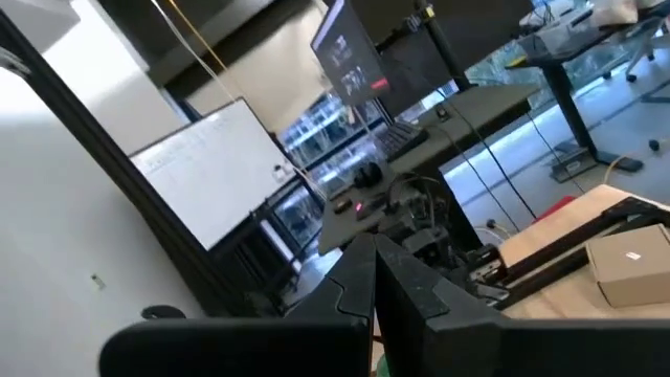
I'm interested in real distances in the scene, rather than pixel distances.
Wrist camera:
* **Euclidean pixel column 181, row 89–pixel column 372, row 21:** 291 cm
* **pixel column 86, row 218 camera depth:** 259 cm
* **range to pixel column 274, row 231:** 343 cm
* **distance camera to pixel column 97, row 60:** 293 cm
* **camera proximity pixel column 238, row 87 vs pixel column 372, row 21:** pixel column 372, row 21
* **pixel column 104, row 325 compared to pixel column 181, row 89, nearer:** pixel column 104, row 325
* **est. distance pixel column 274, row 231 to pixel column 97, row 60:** 219 cm
